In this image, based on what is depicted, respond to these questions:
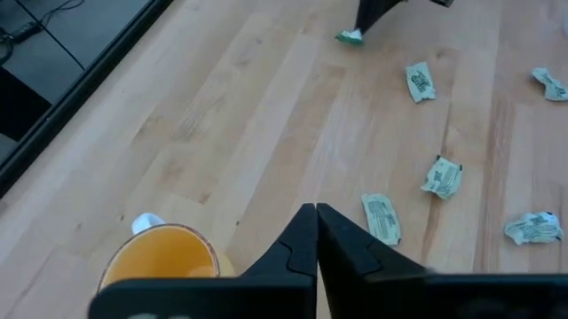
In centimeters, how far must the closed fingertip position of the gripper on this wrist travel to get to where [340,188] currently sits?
22.2

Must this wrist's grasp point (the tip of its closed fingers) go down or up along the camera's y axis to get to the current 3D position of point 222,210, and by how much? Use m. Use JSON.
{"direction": "down", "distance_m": 0.035}

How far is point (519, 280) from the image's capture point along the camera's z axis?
0.035 metres

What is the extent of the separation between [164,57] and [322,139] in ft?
0.953

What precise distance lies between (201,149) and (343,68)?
227 millimetres

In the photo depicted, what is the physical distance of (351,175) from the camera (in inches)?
13.02

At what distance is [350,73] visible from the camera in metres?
0.402

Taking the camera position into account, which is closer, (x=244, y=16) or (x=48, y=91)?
(x=244, y=16)

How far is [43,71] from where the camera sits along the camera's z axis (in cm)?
168.7

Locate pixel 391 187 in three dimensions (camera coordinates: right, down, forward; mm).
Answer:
(118, 28, 320)

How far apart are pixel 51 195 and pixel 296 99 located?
13.14 inches

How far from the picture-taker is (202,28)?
47.6 centimetres

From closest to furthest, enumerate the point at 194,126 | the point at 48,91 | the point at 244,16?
the point at 194,126 → the point at 244,16 → the point at 48,91

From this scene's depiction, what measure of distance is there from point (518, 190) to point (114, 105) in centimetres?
52.3

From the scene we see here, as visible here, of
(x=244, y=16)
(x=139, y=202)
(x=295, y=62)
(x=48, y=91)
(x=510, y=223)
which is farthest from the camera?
(x=48, y=91)

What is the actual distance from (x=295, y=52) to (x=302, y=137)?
152 millimetres

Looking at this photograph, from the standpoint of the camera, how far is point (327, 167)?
0.339m

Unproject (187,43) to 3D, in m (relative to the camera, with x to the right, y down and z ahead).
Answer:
(-0.159, -0.192, 0.462)

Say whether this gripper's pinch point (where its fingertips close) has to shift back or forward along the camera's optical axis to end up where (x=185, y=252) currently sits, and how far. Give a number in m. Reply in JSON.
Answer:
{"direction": "forward", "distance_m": 0.120}

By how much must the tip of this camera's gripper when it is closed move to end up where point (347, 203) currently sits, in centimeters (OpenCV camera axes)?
(5.7, 2.6, 20.7)

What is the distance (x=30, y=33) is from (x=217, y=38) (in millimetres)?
2187

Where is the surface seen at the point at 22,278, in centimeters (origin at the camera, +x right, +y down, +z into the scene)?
(-28.6, 12.6, 30.9)

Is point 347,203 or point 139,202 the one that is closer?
point 347,203

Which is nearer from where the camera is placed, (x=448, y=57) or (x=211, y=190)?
(x=211, y=190)

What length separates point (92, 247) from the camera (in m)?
0.318

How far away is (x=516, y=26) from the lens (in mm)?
416

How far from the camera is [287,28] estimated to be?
45.8 cm
